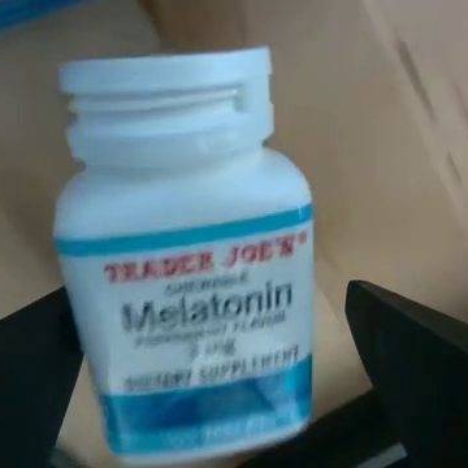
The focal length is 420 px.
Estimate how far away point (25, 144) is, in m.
0.100
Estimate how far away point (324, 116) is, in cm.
10.5
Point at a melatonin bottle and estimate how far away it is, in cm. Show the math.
Pixel: (186, 247)
Edge pixels: (60, 266), (314, 249)
Size in the image = sqrt((314 - 60)^2 + (266 - 249)^2) = 255 px
True size: about 4.7 cm
Distance from the camera = focal length * true size / size in the image = 420 * 4.7 / 255 = 7.7 cm
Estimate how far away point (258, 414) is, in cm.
8.4
